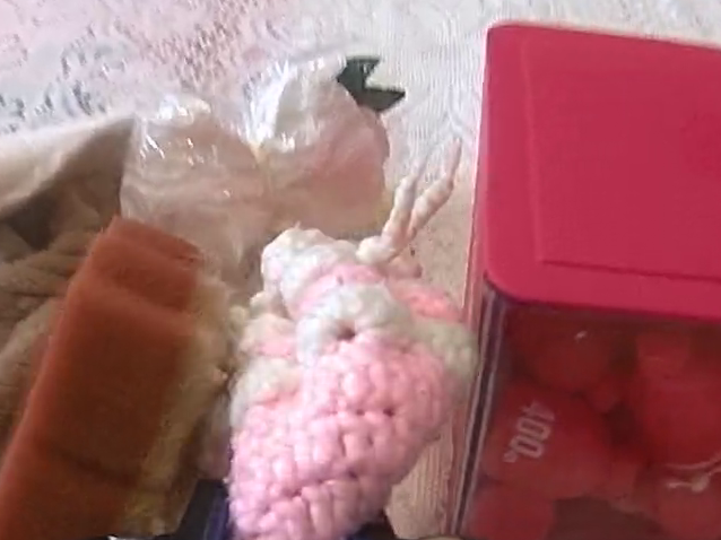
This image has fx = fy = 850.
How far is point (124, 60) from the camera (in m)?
0.472
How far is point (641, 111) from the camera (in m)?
0.197
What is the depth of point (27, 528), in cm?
16.4
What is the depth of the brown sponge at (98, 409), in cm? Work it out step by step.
Physical size: about 3.4 cm
Edges: (31, 386), (192, 443)
Size in the image = sqrt((192 - 31)^2 + (443 - 386)^2) = 171 px
Depth = focal length * physical size / size in the image = 850 * 3.4 / 171 = 16.9 cm
